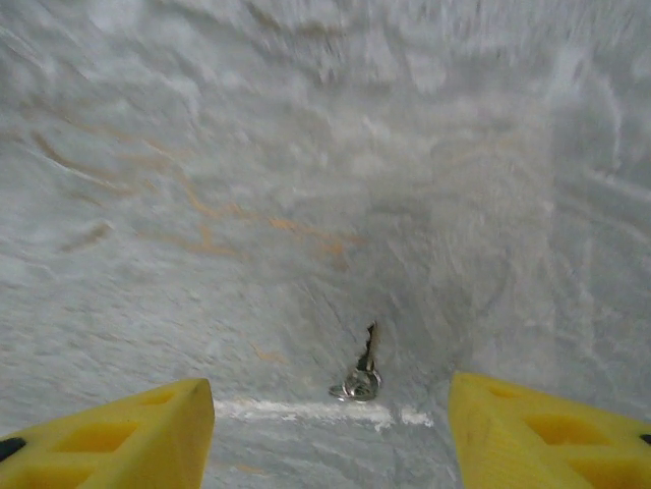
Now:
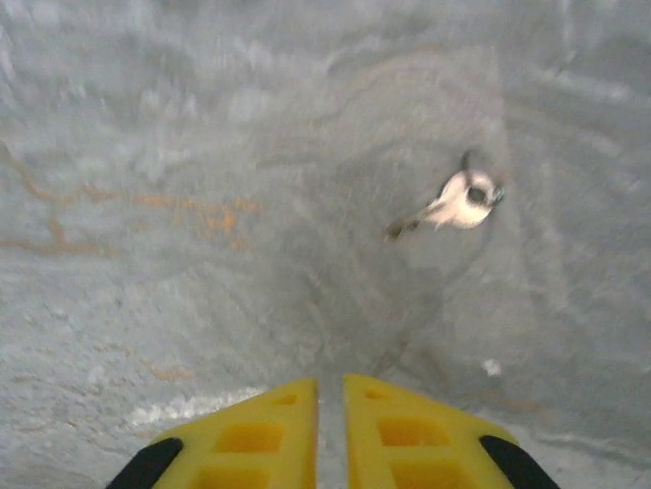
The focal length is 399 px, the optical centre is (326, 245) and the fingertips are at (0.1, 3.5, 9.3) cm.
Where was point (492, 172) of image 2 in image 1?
[545, 242]
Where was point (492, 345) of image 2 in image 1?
[528, 375]
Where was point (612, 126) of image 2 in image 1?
[644, 222]
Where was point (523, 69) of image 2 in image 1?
[579, 169]
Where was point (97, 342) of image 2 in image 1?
[218, 323]
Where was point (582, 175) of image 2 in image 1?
[616, 255]
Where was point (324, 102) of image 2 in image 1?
[424, 171]
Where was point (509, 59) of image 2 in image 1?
[569, 160]
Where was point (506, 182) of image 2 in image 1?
[554, 251]
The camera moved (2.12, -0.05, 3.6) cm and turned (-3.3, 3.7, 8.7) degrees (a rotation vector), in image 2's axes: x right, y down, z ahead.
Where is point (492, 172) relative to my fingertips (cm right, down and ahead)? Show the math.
Same point in image 1: (545, 242)
Lens distortion: small
Corrected for the turn = (545, 242) rotated by (3.3, -3.7, -8.7) degrees = (509, 189)
Parallax in x = 509 - 492 = 17 px
Pixels from centre = 509 - 326 = 183 px
Depth = (focal length · move right - pixels from centre · move ahead) / parallax = (399 · 2.12 - 183 · 3.6) / 17 = (845.88 - 658.8) / 17 = 187.08 / 17 = 11.0 cm
Right of the camera = (x - centre x) · depth / focal length = (492 - 326) · 11.0 / 399 = 4.6 cm
Down from the camera = (y - centre y) · depth / focal length = (172 - 245) · 11.0 / 399 = -2.0 cm
From the fingertips = (right, down, depth) - fingertips = (4.6, -2.0, 11.0) - (0.1, 3.5, 9.3) = (4.5, -5.5, 1.7) cm
Is that point where the fingertips would close? no
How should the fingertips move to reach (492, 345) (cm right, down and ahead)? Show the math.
Same point in image 1: (528, 375)
Lens distortion: small
Corrected for the turn = (528, 375) rotated by (3.3, -3.7, -8.7) degrees = (509, 318)
Parallax in y = 318 - 345 = -27 px
Pixels from centre = 318 - 245 = 73 px
Depth = (focal length · move down - pixels from centre · move ahead) / parallax = (399 · (-0.05) - 73 · 3.6) / (-27) = (-19.95 - 262.8) / (-27) = -282.75 / (-27) = 10.5 cm
Right of the camera = (x - centre x) · depth / focal length = (492 - 326) · 10.5 / 399 = 4.4 cm
Down from the camera = (y - centre y) · depth / focal length = (345 - 245) · 10.5 / 399 = 2.6 cm
From the fingertips = (right, down, depth) - fingertips = (4.4, 2.6, 10.5) - (0.1, 3.5, 9.3) = (4.3, -0.9, 1.2) cm
Is that point where the fingertips would close? maybe
